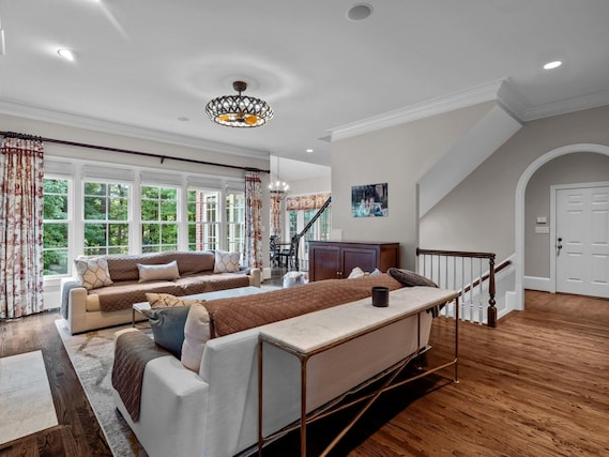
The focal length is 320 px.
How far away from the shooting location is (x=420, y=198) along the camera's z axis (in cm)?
504

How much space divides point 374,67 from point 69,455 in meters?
3.86

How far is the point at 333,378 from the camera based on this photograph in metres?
2.03

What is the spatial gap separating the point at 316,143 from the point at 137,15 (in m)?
4.14

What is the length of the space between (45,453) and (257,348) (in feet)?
4.42

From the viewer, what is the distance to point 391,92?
3978 millimetres

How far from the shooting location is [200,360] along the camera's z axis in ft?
5.09

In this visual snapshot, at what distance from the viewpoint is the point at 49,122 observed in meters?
4.56

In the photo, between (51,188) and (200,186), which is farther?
(200,186)

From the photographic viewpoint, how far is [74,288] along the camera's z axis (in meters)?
3.67

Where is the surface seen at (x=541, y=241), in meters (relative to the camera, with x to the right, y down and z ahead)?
(4.28, 0.23, 5.95)

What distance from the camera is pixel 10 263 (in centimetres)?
414

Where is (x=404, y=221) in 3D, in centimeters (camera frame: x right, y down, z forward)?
(145, -11, 476)

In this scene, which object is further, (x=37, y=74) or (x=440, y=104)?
(x=440, y=104)

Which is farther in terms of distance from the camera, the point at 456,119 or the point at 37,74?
the point at 456,119

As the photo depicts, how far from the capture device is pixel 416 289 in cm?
260

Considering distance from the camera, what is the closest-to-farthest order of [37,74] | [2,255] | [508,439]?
[508,439]
[37,74]
[2,255]

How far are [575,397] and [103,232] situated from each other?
599cm

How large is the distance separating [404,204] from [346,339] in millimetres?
3573

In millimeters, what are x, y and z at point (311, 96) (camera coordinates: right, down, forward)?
(91, -1659, 4067)

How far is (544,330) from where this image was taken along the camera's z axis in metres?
3.85

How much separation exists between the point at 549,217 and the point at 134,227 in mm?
7242

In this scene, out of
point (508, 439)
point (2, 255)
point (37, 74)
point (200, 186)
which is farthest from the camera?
point (200, 186)
